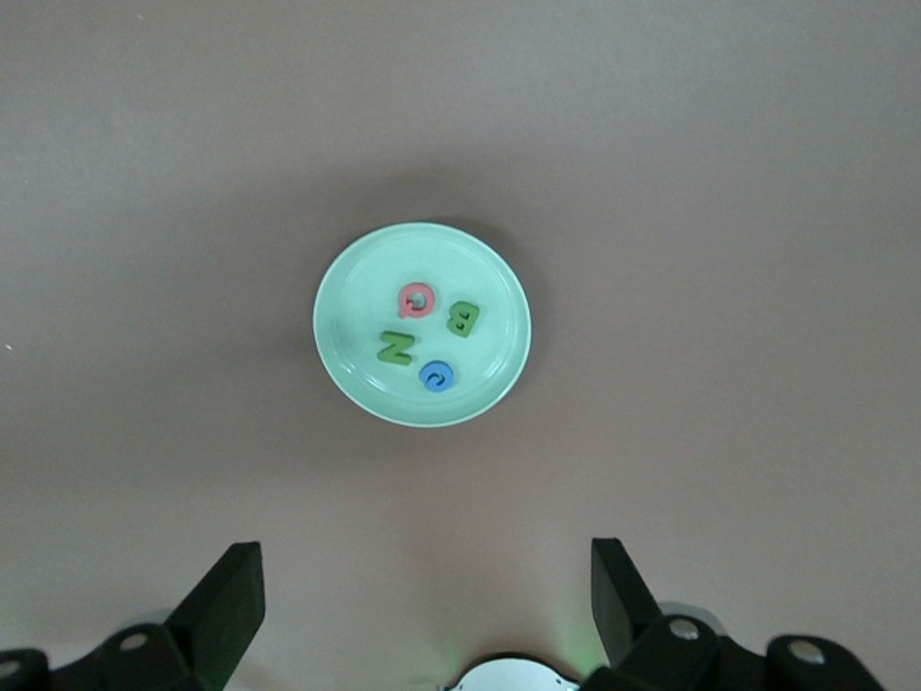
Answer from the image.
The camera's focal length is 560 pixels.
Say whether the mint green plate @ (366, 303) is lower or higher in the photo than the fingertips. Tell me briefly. In the photo, the mint green plate @ (366, 303) appears higher than the fingertips.
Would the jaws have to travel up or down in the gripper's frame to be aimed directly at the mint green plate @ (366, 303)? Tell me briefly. It's up.
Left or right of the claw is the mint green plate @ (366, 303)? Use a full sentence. To center on the mint green plate, the arm must translate left.
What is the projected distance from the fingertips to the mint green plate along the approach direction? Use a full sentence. Ignoring sideways offset, the mint green plate is ahead of the fingertips along the gripper's pointing direction by 14.6 inches.
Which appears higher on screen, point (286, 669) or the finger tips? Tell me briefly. The finger tips are higher in the 2D image.
